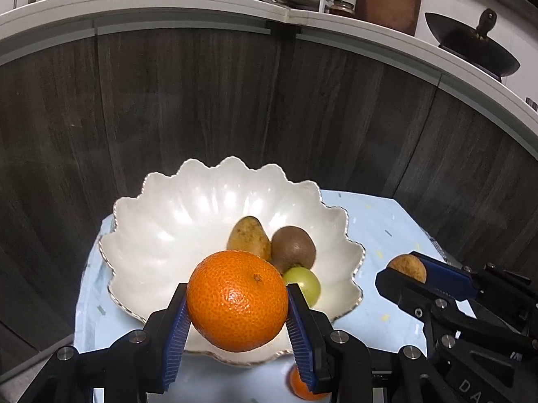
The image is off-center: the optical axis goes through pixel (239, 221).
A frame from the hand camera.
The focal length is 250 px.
What is the position of the brown kiwi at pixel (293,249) expressed in the camera frame? Axes: x forward, y right, z down. Answer in meters.
(0.269, 0.062, 0.026)

